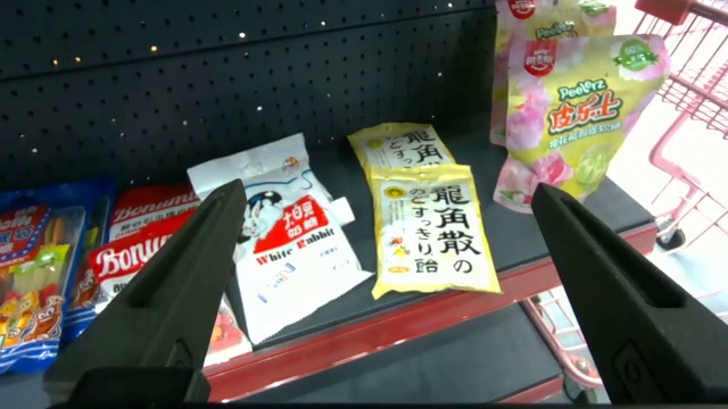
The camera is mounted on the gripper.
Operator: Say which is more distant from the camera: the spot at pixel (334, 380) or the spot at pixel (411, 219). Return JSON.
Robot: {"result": "spot at pixel (334, 380)"}
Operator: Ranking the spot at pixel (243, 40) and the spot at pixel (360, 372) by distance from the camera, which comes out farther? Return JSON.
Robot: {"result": "spot at pixel (360, 372)"}
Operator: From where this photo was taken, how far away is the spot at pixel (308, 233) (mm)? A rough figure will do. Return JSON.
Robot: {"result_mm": 399}
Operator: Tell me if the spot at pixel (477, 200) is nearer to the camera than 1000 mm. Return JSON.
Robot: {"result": true}
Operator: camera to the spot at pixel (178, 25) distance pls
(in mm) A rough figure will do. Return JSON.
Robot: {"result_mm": 390}
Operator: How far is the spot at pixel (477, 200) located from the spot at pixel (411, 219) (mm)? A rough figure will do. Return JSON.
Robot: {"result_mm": 92}
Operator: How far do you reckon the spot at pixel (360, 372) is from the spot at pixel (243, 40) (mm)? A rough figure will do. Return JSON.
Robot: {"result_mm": 592}
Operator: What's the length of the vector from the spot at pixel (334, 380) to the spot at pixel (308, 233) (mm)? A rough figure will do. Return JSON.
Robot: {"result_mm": 420}
